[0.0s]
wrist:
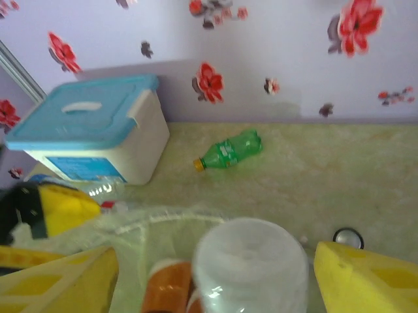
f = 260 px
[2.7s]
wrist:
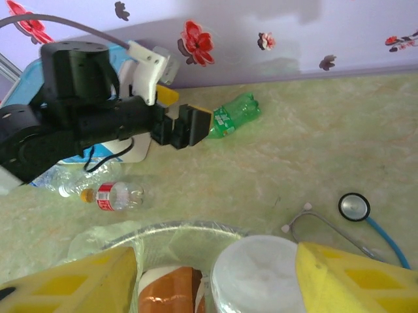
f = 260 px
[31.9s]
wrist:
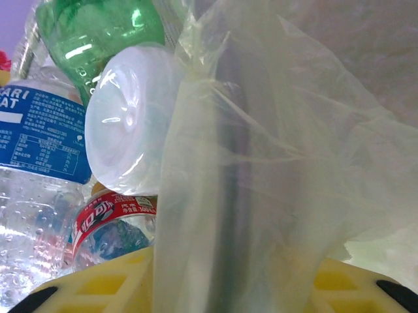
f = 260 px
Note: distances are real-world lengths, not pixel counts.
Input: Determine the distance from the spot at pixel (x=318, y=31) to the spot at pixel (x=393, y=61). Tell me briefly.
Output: roughly 10.2 centimetres
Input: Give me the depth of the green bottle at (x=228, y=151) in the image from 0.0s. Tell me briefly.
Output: I'd estimate 55.6 centimetres.
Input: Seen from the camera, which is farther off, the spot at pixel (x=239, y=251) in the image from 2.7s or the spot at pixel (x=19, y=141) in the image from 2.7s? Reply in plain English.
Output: Looks like the spot at pixel (x=19, y=141) in the image from 2.7s.
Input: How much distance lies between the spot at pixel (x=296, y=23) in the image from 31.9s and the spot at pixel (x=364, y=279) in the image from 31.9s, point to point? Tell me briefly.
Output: Somewhere around 37.3 centimetres.
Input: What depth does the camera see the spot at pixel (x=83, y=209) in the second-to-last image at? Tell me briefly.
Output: It's 58.3 centimetres away.
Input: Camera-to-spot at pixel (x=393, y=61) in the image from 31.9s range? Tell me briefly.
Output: Maybe 27.8 centimetres.
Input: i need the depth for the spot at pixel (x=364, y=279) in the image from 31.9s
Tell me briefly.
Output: 6.3 centimetres from the camera.
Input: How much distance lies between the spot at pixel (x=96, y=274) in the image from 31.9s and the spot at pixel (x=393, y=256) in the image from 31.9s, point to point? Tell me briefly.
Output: Roughly 30.2 centimetres in a straight line.
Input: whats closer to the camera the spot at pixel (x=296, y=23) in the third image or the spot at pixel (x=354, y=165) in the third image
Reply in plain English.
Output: Looks like the spot at pixel (x=354, y=165) in the third image.
